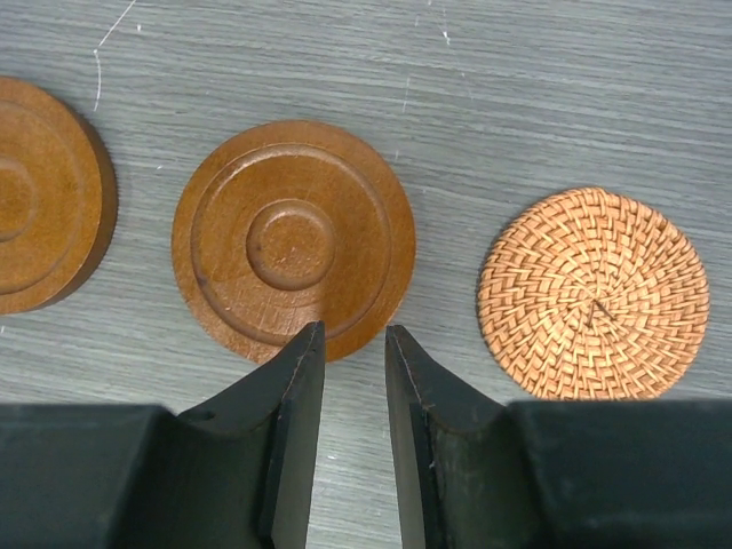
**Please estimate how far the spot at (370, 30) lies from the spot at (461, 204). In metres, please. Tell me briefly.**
Straight-line distance, the spot at (370, 30) to the spot at (461, 204): 0.09 meters.

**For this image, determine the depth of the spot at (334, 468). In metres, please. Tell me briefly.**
Along the camera's viewing axis, the spot at (334, 468) is 0.21 meters out.

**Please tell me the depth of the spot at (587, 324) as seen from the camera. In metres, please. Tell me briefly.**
The spot at (587, 324) appears at a camera distance of 0.20 meters.

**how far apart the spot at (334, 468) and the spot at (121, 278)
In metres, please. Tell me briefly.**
The estimated distance from the spot at (121, 278) to the spot at (334, 468) is 0.14 meters.

